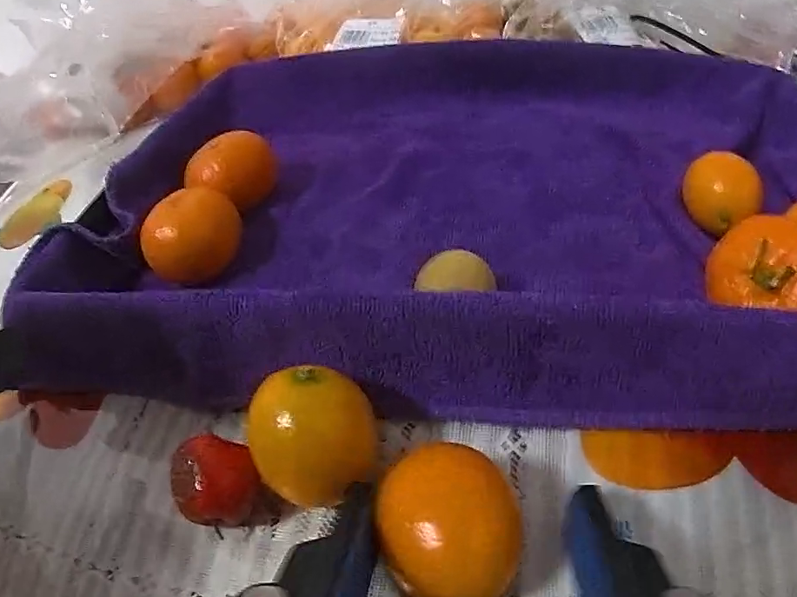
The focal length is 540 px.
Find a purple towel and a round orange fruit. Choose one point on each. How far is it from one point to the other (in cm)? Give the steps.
Purple towel: pixel (542, 157), depth: about 22.3 cm
Round orange fruit: pixel (311, 424), depth: about 11.3 cm
Gap across the image: about 12.3 cm
Depth gap = 22.3 - 11.3 = 11.0 cm
Straight-line distance = sqrt(gap across the image^2 + depth gap^2) = sqrt(12.3^2 + 11.0^2) = 16.5 cm
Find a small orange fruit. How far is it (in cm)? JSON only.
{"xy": [190, 235], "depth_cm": 16.8}
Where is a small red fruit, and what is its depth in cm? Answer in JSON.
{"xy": [214, 479], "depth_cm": 11.7}
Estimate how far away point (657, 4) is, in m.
0.28
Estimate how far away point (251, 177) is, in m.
0.20
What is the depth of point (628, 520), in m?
0.12
